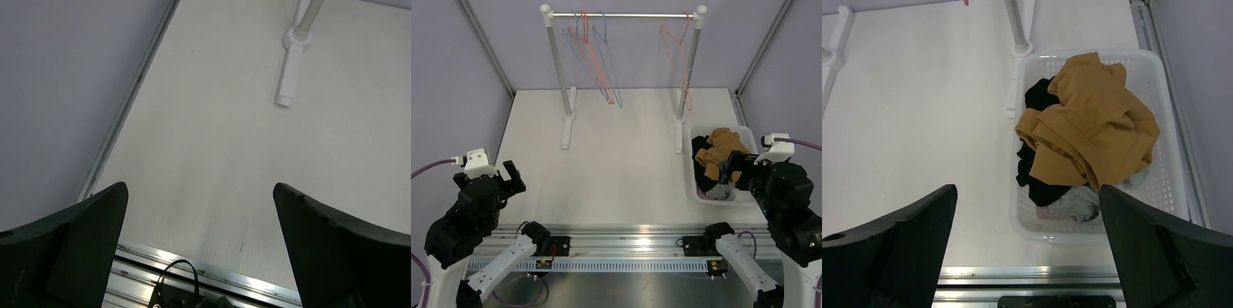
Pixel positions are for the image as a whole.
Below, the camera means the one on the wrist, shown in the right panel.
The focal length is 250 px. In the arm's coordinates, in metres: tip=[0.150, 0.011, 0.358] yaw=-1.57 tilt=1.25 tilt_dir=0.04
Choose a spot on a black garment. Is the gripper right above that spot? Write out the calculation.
Black garment: at (1048, 193)
Spot straight below the gripper: (1048, 230)
Error right in the picture ~ 0.003 m
Error up in the picture ~ 0.053 m
Picture right, in the arm's axes = (cos(yaw), sin(yaw)) = (cos(-1.57), sin(-1.57)) = (0.001, -1.000)
Picture up, in the arm's axes = (-sin(yaw), cos(yaw)) = (1.000, 0.001)
Move = error right * picture right + error up * picture up = 0.003 * (0.001, -1.000) + 0.053 * (1.000, 0.001) = (0.053, -0.003) m
Target = tip + move = (0.150, 0.011) + (0.053, -0.003) = (0.203, 0.008) m
Length of the move = sqrt(0.053**2 + (-0.003)**2) = 0.053 m
Lined up (within 0.02 m)? 0.053 >= 0.02, so no
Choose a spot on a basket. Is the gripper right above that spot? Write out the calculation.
Basket: at (1024, 190)
Spot straight below the gripper: (1048, 230)
Error right in the picture ~ -0.038 m
Error up in the picture ~ 0.066 m
Picture right, in the arm's axes = (cos(yaw), sin(yaw)) = (cos(-1.57), sin(-1.57)) = (0.001, -1.000)
Picture up, in the arm's axes = (-sin(yaw), cos(yaw)) = (1.000, 0.001)
Move = error right * picture right + error up * picture up = -0.038 * (0.001, -1.000) + 0.066 * (1.000, 0.001) = (0.066, 0.038) m
Target = tip + move = (0.150, 0.011) + (0.066, 0.038) = (0.216, 0.049) m
Length of the move = sqrt(0.066**2 + 0.038**2) = 0.076 m
Lined up (within 0.02 m)? 0.076 >= 0.02, so no
